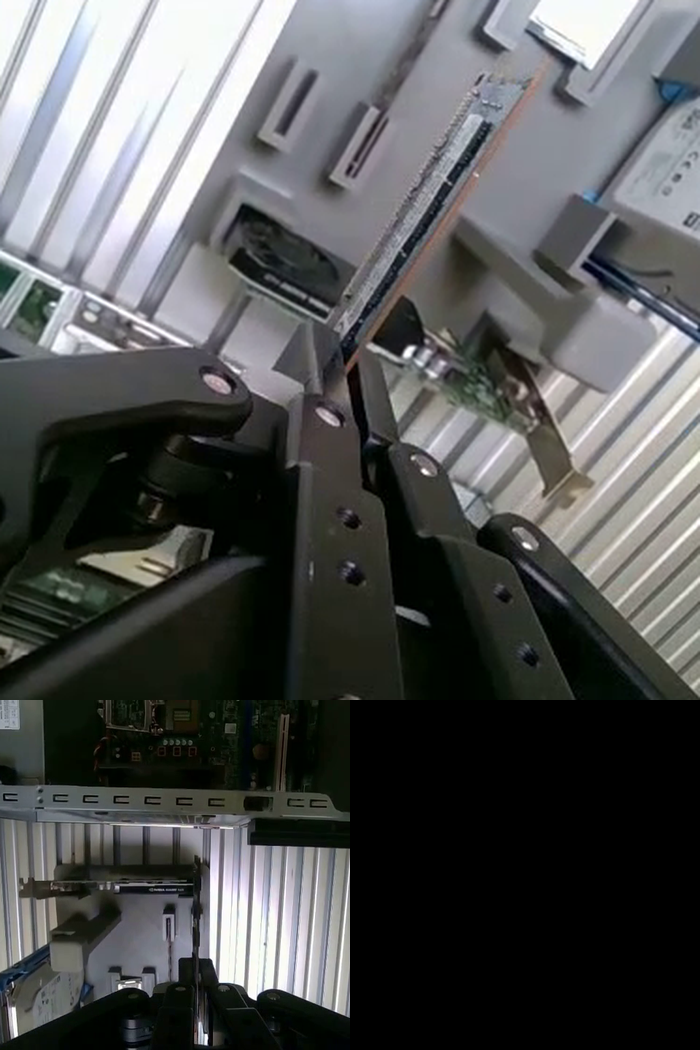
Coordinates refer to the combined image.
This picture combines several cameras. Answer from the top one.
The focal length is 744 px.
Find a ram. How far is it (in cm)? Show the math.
Location: (430, 203)
Endpoints: (340, 342), (505, 78)
Apparent size = √((505 - 340)² + (342 - 78)²) = 311 px
Actual size ≈ 5.8 cm
Distance = focal length · actual size / apparent size = 744 · 5.8 / 311 = 13.9 cm
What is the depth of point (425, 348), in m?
0.327
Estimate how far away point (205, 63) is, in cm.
32.3
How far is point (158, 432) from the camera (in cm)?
9.6
